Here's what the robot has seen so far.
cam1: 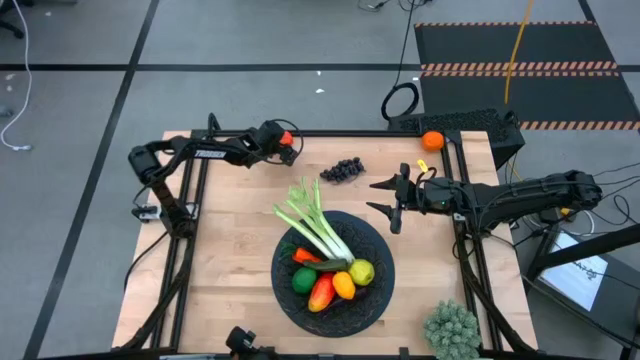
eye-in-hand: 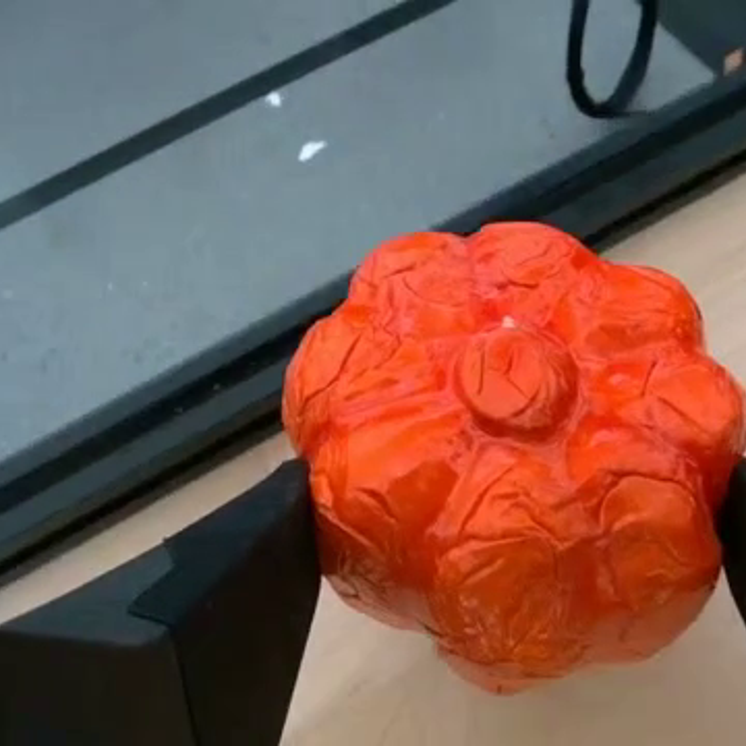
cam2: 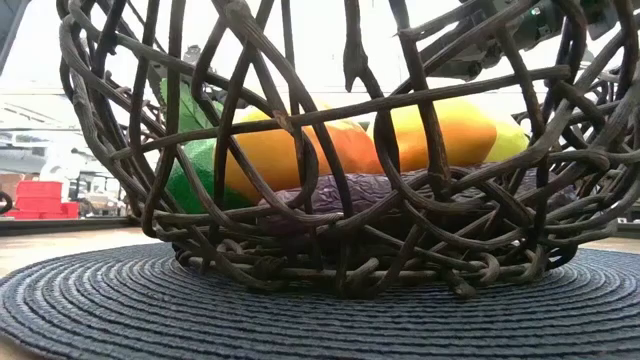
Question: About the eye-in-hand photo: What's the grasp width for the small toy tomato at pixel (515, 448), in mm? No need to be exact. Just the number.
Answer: 62

